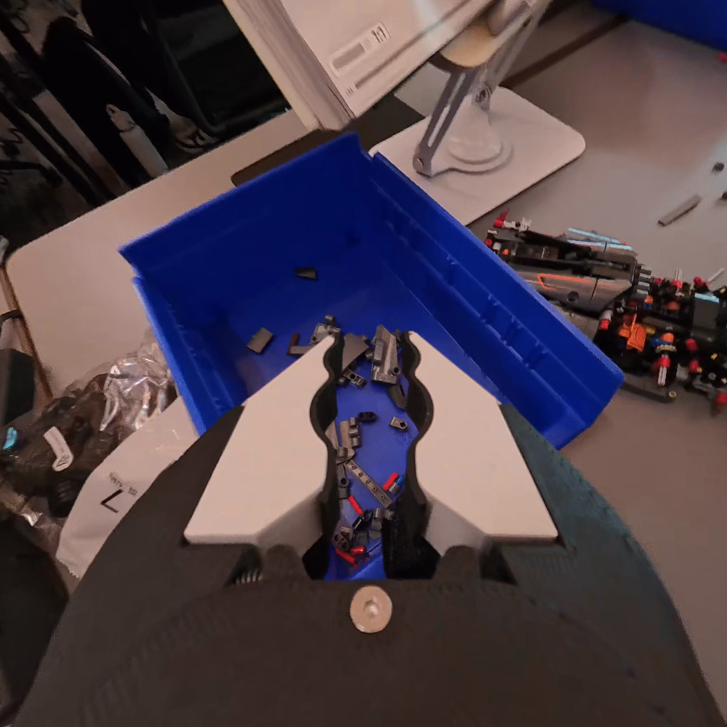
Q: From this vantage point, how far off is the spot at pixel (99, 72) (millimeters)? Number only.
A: 1410
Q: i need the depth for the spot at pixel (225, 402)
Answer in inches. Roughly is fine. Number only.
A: 10
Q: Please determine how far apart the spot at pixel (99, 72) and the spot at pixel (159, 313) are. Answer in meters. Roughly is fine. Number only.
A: 1.84
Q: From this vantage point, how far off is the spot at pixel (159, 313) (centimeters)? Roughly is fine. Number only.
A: 24
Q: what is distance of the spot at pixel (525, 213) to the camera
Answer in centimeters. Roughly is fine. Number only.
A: 37
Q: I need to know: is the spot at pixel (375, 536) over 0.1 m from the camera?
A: Yes
